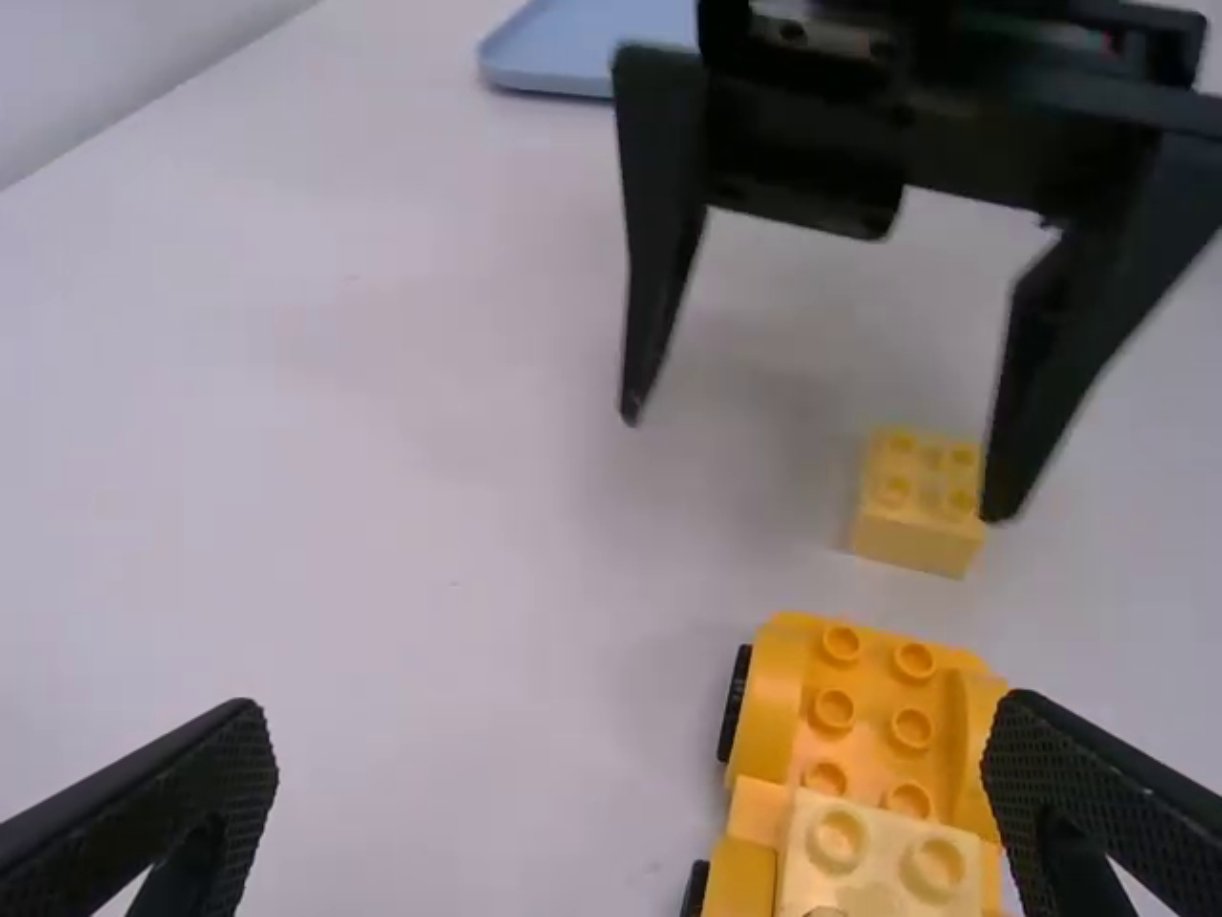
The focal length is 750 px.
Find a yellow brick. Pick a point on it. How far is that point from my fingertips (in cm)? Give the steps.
Where the fingertips would meet: at (631, 736), depth ≈ 9.5 cm
Yellow brick: at (919, 501), depth ≈ 20.2 cm
Ahead = object depth - fingertip depth = 20.2 - 9.5 = 10.7 cm
Right of the fingertips ≈ 7.9 cm
Down from the fingertips ≈ -2.5 cm
Straight-line distance = √(ahead² + right² + down²) = √(10.7² + 7.9² + (-2.5)²) = 13.5 cm
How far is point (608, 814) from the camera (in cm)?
16.7
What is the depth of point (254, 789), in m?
0.091
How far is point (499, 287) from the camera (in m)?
0.302
